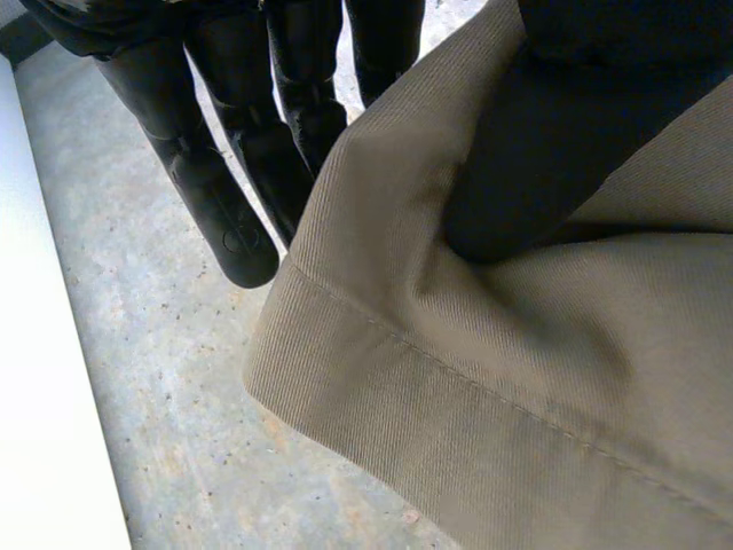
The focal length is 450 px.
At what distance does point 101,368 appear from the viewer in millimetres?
674

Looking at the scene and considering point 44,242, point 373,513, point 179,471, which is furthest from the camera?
point 44,242

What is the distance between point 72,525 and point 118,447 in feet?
0.377

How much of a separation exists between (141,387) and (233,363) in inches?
5.88

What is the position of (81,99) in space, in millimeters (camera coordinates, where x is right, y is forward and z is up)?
(-610, 951, 384)

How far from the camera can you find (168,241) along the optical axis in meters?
0.735

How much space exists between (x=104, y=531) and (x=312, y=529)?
0.260m

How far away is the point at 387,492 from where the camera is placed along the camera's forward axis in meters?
0.506

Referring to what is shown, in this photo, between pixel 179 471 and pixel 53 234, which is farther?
pixel 53 234

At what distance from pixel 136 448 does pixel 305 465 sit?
9.78 inches

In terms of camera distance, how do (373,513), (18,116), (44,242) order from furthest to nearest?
1. (18,116)
2. (44,242)
3. (373,513)

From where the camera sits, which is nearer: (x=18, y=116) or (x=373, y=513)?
(x=373, y=513)

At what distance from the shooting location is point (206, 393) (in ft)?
2.009

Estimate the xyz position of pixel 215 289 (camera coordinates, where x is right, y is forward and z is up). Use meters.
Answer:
(-0.227, 0.673, -0.016)

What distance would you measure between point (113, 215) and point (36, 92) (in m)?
0.492

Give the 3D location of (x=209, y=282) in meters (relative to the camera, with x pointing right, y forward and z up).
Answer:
(-0.240, 0.681, -0.005)

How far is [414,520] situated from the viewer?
1.595ft

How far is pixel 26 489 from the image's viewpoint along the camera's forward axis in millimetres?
495

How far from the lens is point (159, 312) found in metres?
0.684

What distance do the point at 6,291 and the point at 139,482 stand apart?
13.15 inches

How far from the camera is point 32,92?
102.0 centimetres

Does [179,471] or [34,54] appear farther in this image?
[34,54]

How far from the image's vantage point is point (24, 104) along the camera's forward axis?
3.294 ft
